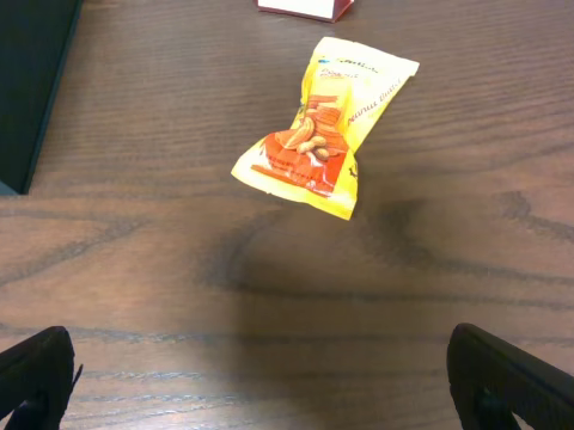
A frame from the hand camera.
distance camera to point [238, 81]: 25.7 centimetres
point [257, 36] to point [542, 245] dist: 21.9 centimetres
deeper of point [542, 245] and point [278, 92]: point [278, 92]
